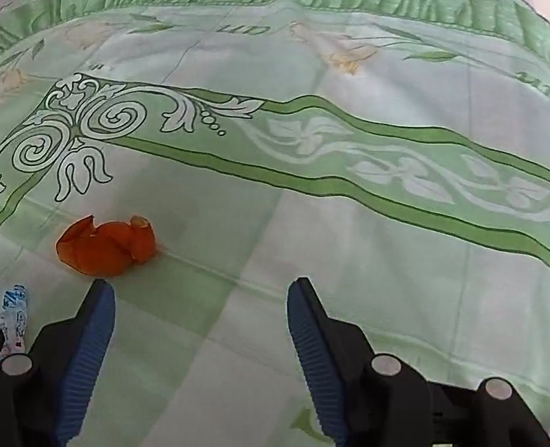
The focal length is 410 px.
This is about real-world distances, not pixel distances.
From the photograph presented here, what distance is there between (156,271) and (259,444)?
138 mm

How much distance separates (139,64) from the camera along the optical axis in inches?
17.03

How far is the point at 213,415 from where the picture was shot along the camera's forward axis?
0.692 feet

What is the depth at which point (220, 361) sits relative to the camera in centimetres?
23.1

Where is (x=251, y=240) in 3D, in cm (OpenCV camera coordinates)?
(-1.6, 1.2, 28.1)

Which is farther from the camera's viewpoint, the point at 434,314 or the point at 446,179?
the point at 446,179

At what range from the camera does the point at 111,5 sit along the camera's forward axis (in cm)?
56.2

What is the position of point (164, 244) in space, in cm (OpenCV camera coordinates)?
(-8.0, 1.6, 28.5)

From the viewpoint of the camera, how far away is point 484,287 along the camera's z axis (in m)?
0.24

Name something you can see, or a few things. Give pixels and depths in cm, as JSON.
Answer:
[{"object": "wrapper", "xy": [14, 313], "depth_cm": 24.1}, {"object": "bedspread", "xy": [332, 218], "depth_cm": 28.1}, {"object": "peel", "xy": [105, 247], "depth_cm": 25.4}]

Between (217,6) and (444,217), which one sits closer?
(444,217)

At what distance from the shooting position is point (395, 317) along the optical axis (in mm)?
234

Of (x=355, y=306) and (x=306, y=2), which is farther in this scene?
(x=306, y=2)

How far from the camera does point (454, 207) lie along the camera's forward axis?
0.27m

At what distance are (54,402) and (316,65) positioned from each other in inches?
15.20

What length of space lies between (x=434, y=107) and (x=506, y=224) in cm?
13.1

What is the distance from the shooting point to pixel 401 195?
0.28 metres

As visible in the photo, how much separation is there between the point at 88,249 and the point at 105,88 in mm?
243
